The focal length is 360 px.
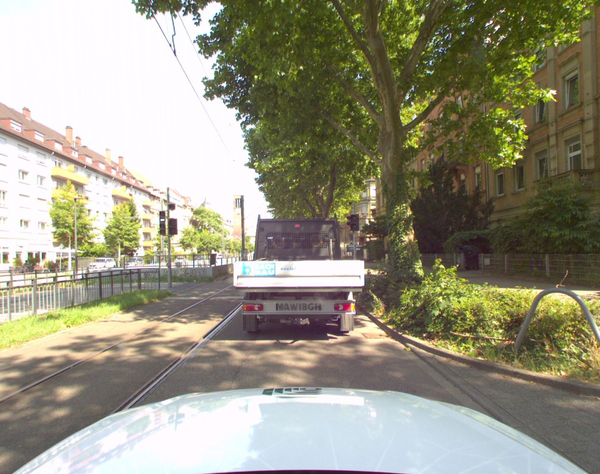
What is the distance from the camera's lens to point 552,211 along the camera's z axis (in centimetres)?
1336

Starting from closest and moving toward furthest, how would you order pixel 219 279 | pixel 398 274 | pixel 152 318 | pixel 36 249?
pixel 152 318, pixel 398 274, pixel 219 279, pixel 36 249

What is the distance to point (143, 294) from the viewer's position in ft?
40.2

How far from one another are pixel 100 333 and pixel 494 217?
92.4 feet

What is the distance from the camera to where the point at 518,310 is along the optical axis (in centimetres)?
520

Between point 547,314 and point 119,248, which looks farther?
point 119,248

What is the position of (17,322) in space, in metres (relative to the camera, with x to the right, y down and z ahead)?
(-5.80, 1.73, 7.13)

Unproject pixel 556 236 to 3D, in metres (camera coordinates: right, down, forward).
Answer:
(8.94, 0.02, 12.98)

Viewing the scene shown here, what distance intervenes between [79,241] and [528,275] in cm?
3848

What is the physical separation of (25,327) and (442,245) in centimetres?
2560

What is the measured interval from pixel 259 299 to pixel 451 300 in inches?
124

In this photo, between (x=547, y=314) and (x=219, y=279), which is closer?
(x=547, y=314)

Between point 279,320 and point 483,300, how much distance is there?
376 centimetres

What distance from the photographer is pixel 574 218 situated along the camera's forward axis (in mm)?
13083

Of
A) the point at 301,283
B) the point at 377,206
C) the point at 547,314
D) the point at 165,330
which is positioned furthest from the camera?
the point at 377,206

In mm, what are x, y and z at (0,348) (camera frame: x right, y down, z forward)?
(-4790, 1761, 5531)

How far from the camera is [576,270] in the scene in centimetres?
1460

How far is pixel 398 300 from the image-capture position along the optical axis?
829cm

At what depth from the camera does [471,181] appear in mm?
31232

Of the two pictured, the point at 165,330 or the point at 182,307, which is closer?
the point at 165,330

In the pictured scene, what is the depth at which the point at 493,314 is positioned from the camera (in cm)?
546

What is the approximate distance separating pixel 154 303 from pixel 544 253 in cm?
1454

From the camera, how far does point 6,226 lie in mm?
38560
